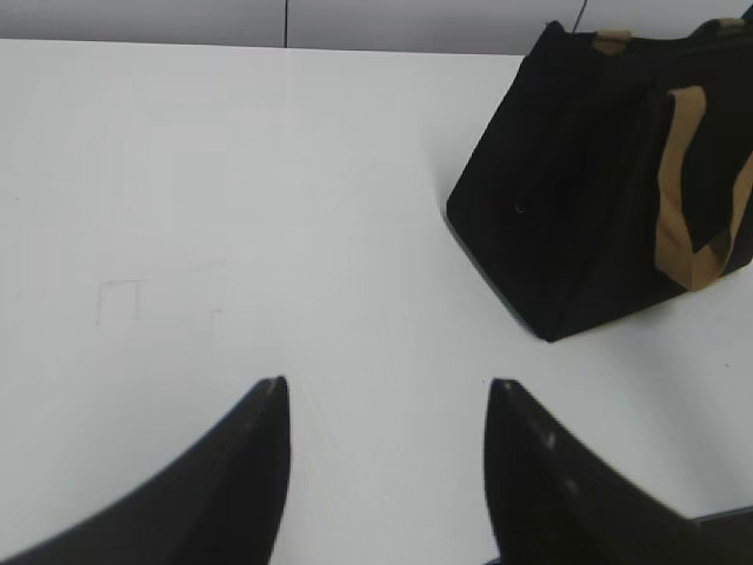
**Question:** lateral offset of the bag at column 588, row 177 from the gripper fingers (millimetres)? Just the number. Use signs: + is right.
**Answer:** 127

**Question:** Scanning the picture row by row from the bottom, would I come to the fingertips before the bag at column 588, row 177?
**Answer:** yes

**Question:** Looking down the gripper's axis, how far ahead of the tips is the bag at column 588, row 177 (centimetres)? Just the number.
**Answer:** 25.8

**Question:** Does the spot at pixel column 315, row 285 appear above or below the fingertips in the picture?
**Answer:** above

